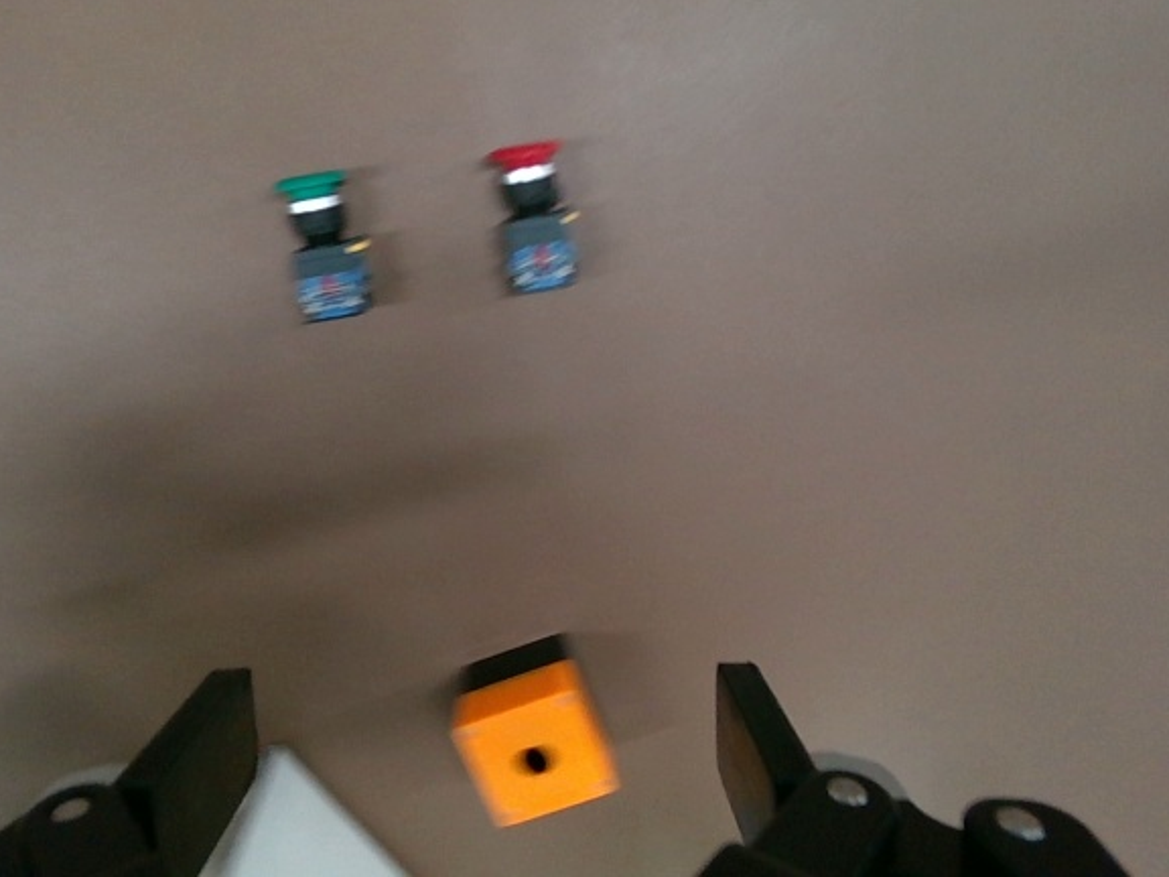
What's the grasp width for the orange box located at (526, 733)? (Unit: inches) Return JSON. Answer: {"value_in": 3.3}
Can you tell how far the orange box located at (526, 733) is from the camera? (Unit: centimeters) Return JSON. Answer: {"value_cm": 46.7}
